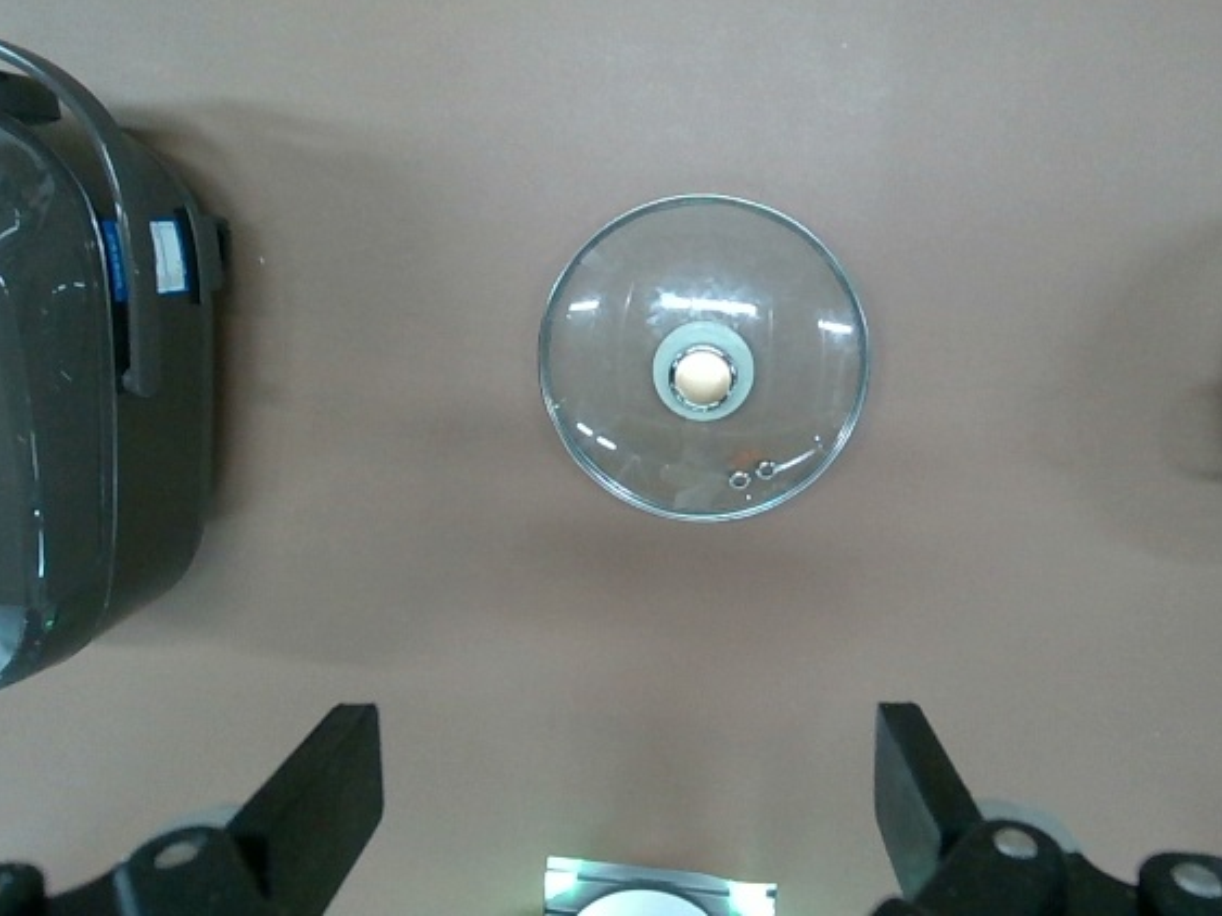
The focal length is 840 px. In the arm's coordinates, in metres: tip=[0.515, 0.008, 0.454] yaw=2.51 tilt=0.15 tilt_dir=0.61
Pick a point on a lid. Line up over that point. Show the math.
Lid: at (704, 359)
Spot straight below the gripper: (699, 354)
Error right in the image ≈ 0.003 m
Error up in the image ≈ -0.003 m
Image right, in the arm's axes = (cos(yaw), sin(yaw)) = (cos(2.51), sin(2.51)) = (-0.807, 0.590)
Image up, in the arm's axes = (-sin(yaw), cos(yaw)) = (-0.590, -0.807)
Move = error right * image right + error up * image up = 0.003 * (-0.807, 0.590) + (-0.003) * (-0.590, -0.807) = (-0.001, 0.004) m
New position = tip + move = (0.515, 0.008) + (-0.001, 0.004) = (0.514, 0.012) m
Distance to move = sqrt((-0.001)^2 + 0.004^2) = 0.004 m
Lined up to begin with (within 0.02 m)? 0.004 < 0.02, so yes
